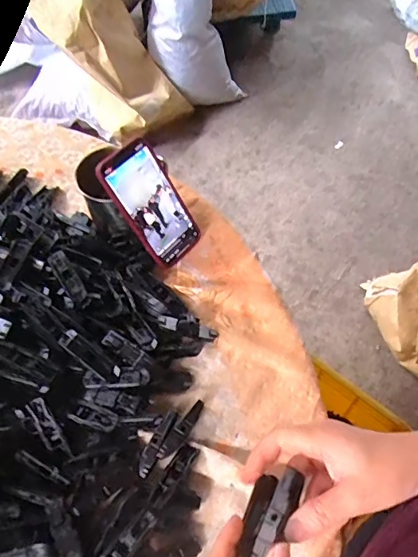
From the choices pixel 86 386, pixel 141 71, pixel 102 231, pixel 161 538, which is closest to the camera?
pixel 161 538

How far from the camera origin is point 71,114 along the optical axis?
156.0 cm

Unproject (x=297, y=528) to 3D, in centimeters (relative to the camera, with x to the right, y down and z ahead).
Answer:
(6.1, 17.2, 31.4)

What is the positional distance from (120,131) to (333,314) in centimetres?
89.9

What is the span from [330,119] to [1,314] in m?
1.37

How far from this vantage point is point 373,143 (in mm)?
1591

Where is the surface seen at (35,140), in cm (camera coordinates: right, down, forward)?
(-26.8, -21.3, 72.0)

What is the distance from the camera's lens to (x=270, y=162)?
1.58 meters

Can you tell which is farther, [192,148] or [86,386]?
[192,148]

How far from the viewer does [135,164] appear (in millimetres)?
547

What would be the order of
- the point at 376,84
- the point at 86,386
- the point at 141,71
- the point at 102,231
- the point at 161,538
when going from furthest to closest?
1. the point at 376,84
2. the point at 141,71
3. the point at 102,231
4. the point at 86,386
5. the point at 161,538

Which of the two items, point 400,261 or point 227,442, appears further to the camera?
point 400,261

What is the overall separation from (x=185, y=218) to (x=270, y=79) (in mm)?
1216

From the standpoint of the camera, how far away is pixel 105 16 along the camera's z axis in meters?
1.33

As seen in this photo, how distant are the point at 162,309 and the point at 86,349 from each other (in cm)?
10.2

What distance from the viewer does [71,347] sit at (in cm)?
49.7

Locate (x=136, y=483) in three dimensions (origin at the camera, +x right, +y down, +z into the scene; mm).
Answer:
(-74, 209, 473)

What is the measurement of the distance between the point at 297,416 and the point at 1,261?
39.1 centimetres

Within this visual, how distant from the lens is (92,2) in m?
1.29

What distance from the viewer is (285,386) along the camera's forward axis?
53.5 centimetres

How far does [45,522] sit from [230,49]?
1.55 m

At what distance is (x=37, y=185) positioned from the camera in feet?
2.25

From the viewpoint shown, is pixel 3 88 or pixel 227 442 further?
pixel 3 88
